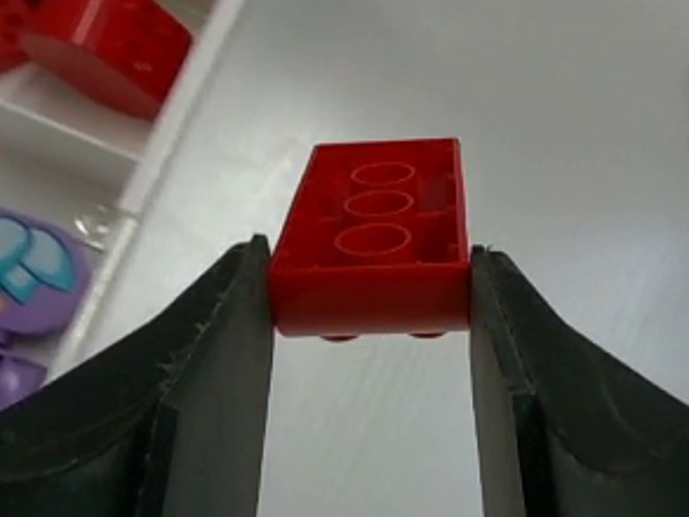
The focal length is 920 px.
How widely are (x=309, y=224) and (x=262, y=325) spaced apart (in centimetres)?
3.2

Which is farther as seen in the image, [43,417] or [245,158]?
[245,158]

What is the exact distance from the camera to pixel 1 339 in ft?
1.075

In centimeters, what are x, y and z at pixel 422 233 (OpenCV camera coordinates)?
(1.4, -0.4, 15.9)

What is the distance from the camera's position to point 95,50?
0.318 metres

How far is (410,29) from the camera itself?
412 mm

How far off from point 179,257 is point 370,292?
23.5 centimetres

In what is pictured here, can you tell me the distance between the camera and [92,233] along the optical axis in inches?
14.19

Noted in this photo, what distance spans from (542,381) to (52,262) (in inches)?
10.56

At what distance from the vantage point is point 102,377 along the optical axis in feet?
0.316

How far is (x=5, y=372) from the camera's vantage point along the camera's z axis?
0.328m

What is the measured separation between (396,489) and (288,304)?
0.797 feet

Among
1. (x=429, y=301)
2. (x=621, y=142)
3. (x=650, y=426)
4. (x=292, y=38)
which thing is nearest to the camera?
(x=650, y=426)

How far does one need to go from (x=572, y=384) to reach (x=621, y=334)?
336mm

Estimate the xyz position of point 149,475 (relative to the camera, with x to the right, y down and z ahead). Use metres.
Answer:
(-0.016, 0.018, 0.081)

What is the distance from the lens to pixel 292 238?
0.158 metres

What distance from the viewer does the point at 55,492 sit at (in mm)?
61

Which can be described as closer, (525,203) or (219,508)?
(219,508)

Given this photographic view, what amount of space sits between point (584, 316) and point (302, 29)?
17.8 cm

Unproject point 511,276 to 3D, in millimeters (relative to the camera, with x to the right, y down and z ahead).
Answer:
(24, 2, 129)

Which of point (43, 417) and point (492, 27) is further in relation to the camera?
point (492, 27)

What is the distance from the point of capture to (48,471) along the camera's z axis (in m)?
0.065

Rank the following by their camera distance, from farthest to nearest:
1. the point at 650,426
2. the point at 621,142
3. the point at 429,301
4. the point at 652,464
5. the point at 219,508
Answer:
the point at 621,142 → the point at 429,301 → the point at 219,508 → the point at 650,426 → the point at 652,464
